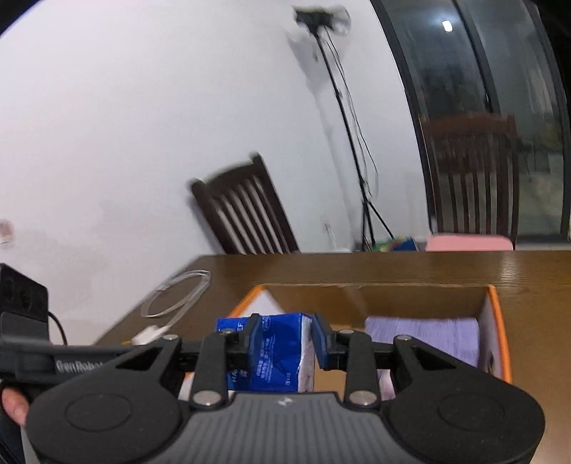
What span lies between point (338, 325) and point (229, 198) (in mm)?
662

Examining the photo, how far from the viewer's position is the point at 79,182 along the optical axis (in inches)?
19.94

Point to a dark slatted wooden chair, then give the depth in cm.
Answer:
(246, 211), 97.4 cm

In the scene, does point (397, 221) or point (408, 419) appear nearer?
point (408, 419)

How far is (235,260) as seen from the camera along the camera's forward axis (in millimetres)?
714

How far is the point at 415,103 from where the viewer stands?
1340 mm

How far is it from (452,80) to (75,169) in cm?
196.6

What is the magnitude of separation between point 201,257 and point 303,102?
1224 millimetres

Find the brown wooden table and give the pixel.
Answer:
(357,268)

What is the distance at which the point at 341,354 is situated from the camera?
9.8 centimetres

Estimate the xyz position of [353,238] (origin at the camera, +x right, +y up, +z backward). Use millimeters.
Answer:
(509, 152, -1999)

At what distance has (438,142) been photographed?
2.737ft

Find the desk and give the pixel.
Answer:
(535, 271)

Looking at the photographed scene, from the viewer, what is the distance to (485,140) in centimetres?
72.3

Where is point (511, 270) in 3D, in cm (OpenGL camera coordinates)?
(37.4, -2.0, -32.2)

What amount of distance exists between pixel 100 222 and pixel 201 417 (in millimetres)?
716

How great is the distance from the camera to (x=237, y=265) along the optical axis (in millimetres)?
683

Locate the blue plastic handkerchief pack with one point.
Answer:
(278, 353)

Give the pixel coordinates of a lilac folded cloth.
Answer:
(424, 336)

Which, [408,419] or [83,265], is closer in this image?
[408,419]

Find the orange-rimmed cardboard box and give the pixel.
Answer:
(498, 321)

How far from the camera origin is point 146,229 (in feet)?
2.27

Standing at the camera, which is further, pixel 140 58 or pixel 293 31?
pixel 293 31
